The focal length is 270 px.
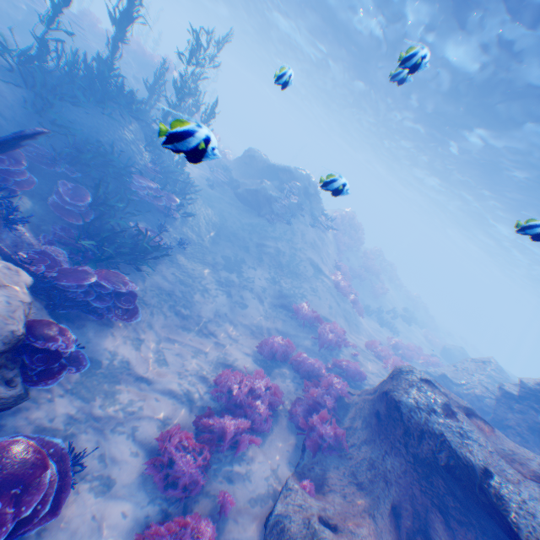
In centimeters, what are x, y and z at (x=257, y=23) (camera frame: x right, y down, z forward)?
(-124, -2498, 2733)

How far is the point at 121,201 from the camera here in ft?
31.4

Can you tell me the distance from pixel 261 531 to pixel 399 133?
30.1 meters

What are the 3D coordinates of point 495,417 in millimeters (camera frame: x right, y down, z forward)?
(8307, 5419, 9938)

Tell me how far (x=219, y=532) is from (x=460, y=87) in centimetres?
2011

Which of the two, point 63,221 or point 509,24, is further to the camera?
point 509,24

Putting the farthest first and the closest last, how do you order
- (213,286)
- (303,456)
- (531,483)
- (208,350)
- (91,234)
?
(213,286) > (208,350) > (91,234) > (303,456) > (531,483)

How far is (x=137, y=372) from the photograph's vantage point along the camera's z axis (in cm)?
720

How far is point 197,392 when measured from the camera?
7.59 metres

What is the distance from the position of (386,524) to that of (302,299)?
9.34 metres

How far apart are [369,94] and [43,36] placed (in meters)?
22.6

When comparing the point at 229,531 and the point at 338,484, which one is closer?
the point at 229,531

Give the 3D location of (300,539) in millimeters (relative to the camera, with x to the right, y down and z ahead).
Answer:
(548, 4801, 4809)

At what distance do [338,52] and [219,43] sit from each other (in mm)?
11566

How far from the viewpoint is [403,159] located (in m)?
32.1

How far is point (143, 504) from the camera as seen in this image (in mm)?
5051

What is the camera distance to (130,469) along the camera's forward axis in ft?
17.8

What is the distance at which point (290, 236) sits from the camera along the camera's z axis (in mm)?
16219

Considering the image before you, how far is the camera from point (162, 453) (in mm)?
5902

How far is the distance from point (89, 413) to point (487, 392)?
14.8m

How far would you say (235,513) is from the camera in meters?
5.35

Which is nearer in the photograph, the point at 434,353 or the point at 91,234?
the point at 91,234

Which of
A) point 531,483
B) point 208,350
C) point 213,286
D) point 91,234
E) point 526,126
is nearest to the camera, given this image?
point 531,483
